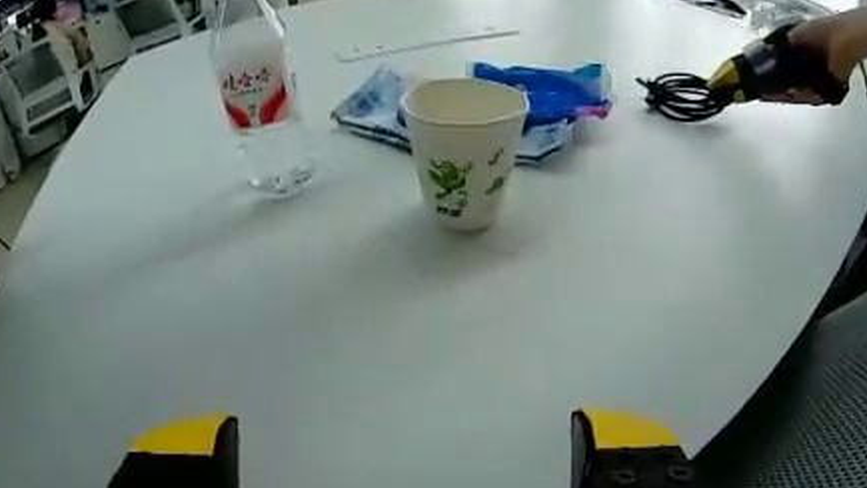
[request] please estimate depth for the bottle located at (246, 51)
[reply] 23.7 centimeters.
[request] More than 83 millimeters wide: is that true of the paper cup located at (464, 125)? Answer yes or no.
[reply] No.
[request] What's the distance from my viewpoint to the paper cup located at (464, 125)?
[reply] 21.2 centimeters.
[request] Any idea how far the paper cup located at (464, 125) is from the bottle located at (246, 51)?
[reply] 14.6 centimeters.
